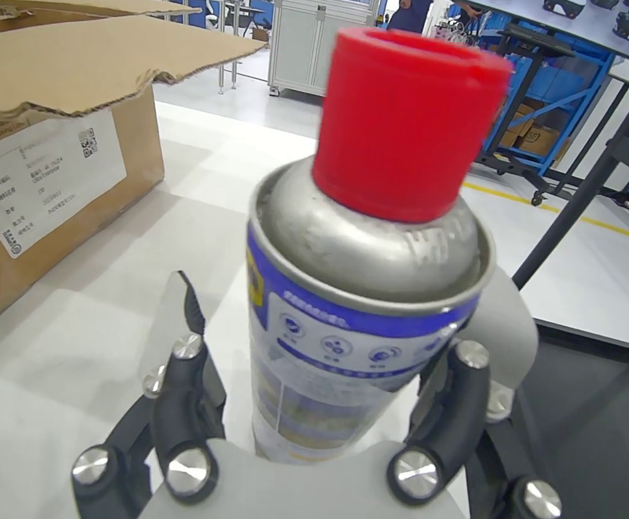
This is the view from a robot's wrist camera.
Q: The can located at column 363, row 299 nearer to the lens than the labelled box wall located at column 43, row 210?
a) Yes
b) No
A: a)
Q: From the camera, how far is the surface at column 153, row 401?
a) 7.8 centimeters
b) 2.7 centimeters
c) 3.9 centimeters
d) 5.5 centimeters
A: a)
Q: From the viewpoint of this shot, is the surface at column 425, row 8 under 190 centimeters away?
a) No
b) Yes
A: a)
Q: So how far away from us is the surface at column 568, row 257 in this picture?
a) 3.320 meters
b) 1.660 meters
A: b)
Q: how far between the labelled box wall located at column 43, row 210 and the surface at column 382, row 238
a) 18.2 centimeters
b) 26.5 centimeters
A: b)
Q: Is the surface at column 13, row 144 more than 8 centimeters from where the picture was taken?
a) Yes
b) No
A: a)
